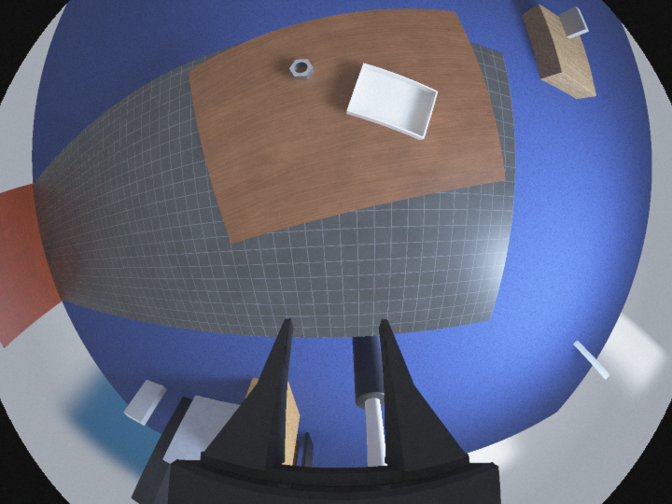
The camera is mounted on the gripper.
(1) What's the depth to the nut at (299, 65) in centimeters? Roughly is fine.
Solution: Approximately 27cm.
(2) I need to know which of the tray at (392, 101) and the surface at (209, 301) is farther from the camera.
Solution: The surface at (209, 301).
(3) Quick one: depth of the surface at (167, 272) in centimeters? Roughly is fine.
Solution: Approximately 41cm.
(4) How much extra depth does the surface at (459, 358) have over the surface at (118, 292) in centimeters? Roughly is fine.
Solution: Approximately 104cm.
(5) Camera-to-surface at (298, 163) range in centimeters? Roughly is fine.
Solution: Approximately 34cm.
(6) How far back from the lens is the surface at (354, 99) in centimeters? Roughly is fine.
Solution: Approximately 30cm.
